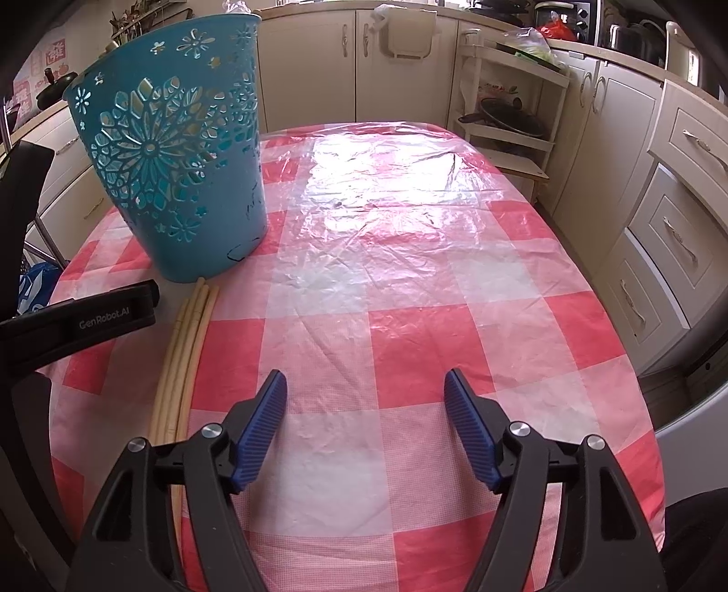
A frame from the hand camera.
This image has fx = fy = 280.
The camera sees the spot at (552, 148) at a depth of 744 millimetres.
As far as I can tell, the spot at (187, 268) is 158 millimetres from the camera.
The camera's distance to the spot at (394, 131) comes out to 329 millimetres.
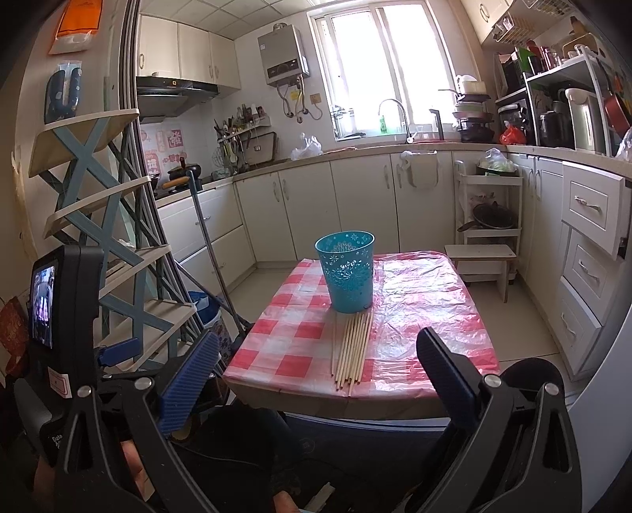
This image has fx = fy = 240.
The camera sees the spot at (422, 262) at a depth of 685 millimetres.
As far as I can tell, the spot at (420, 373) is 344 millimetres from the camera.
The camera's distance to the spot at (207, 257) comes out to 1451 millimetres.
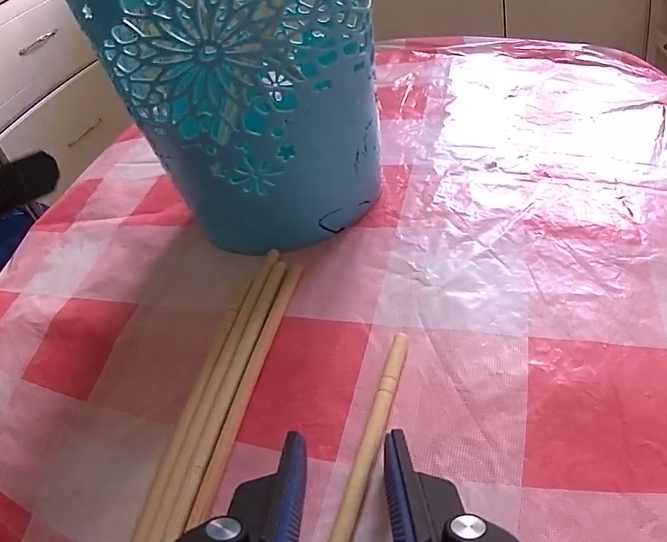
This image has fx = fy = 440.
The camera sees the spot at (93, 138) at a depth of 1172 millimetres.
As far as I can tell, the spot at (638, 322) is 135 millimetres from the camera.
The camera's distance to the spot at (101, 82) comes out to 1152 millimetres.
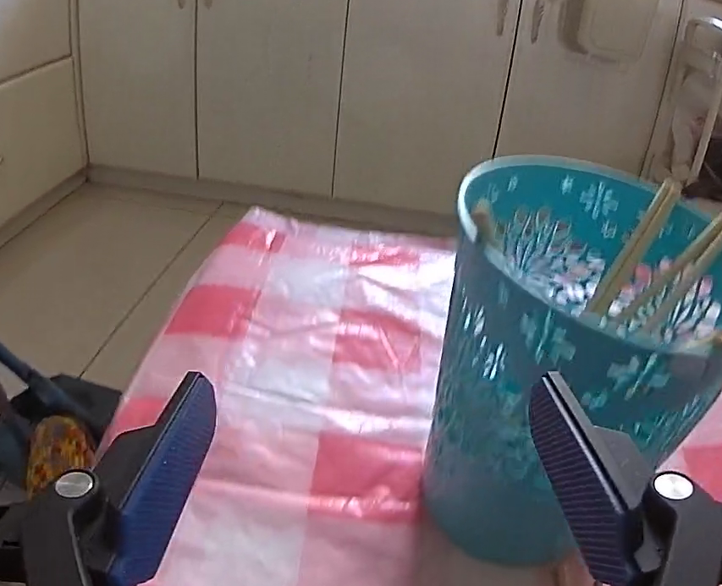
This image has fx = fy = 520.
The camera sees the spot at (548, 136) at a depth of 1110 millimetres.
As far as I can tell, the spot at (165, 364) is 306 millimetres from the camera.
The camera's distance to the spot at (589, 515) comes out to 77 millimetres.
